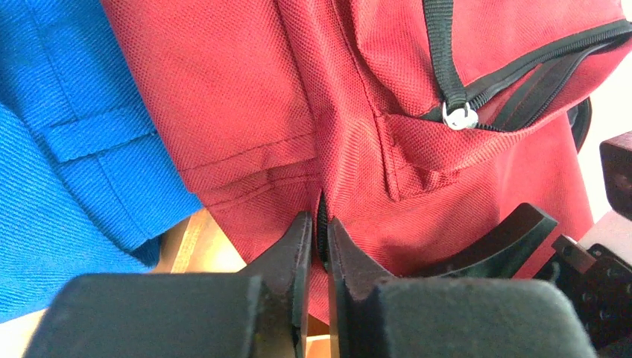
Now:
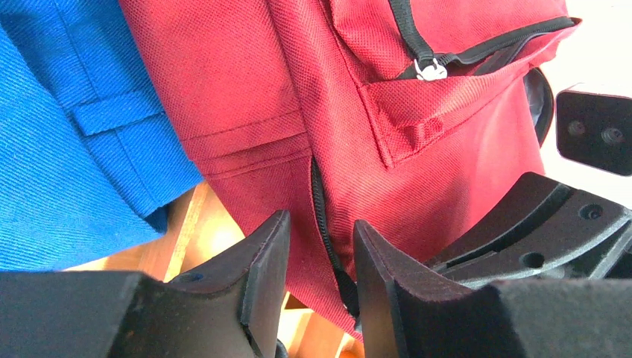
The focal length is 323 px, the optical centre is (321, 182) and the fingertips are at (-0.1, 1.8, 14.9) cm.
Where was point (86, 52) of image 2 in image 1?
[62, 60]
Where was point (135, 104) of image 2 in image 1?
[120, 123]
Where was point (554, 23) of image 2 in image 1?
[612, 27]
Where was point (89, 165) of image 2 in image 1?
[62, 199]
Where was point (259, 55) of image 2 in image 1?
[272, 74]
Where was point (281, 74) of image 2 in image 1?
[295, 94]
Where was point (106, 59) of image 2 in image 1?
[85, 69]
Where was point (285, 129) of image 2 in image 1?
[297, 152]
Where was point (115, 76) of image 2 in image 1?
[97, 90]
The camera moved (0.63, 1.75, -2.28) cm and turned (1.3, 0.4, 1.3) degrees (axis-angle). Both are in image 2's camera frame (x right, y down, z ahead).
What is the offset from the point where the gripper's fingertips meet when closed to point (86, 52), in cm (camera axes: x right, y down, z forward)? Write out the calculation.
Match in image 1: (62, 60)
Lens distortion: small
With the camera's turn undone = (62, 60) rotated by (-1.3, -0.4, -1.3) degrees = (58, 74)
Disparity in x = 58 - 86 = -28 px
Pixels from centre = 58 - 321 = -263 px
Depth = (focal length × move right - pixels from centre × move ahead) / disparity = (323 × 0.63 - (-263) × (-2.28)) / (-28) = (203.49 - 599.64) / (-28) = -396.15 / (-28) = 14.1 cm
Right of the camera ≈ -10.4 cm
Down from the camera ≈ -5.8 cm
Offset = (right, down, depth) - fingertips = (-10.4, -5.8, 14.1) - (-0.1, 1.8, 14.9) = (-10.3, -7.6, -0.8) cm
Between the fingers? no
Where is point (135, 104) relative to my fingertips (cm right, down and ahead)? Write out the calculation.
Match in image 1: (120, 123)
Lens distortion: small
With the camera's turn undone = (120, 123) rotated by (-1.3, -0.4, -1.3) degrees = (116, 135)
Disparity in y = 135 - 104 = 31 px
Pixels from centre = 135 - 182 = -47 px
Depth = (focal length × move down - pixels from centre × move ahead) / disparity = (323 × 1.75 - (-47) × (-2.28)) / 31 = (565.25 - 107.16) / 31 = 458.09 / 31 = 14.8 cm
Right of the camera ≈ -8.7 cm
Down from the camera ≈ -3.6 cm
Offset = (right, down, depth) - fingertips = (-8.7, -3.6, 14.8) - (-0.1, 1.8, 14.9) = (-8.6, -5.4, -0.1) cm
Between the fingers? no
